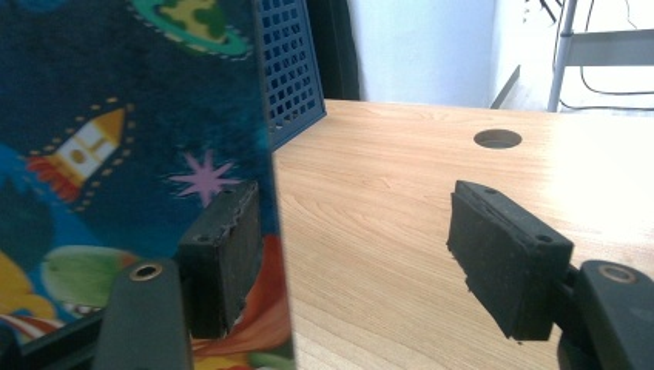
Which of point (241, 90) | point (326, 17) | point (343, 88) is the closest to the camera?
point (241, 90)

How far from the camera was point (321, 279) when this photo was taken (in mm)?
256

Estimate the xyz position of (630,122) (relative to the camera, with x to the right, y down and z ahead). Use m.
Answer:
(0.334, -0.068, 0.366)

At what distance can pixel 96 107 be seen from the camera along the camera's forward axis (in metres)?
0.106

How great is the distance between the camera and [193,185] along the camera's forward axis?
11.7 cm

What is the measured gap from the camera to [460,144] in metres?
0.391

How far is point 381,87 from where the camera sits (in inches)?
73.90

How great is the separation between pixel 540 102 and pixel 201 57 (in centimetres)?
217.0

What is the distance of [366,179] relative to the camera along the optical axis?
363 mm

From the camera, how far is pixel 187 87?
10.6 cm

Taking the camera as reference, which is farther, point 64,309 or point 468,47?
point 468,47

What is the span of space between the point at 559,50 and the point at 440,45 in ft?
1.692

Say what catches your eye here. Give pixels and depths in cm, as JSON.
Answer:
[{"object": "blue rack", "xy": [289, 70], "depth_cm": 46.0}, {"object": "book", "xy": [114, 114], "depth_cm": 10.7}]

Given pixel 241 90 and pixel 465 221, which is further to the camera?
pixel 241 90

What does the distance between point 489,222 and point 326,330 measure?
6.80 inches

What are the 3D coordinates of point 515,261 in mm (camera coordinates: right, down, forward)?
(38, 15, 67)

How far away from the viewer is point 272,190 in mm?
120

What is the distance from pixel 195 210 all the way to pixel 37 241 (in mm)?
58
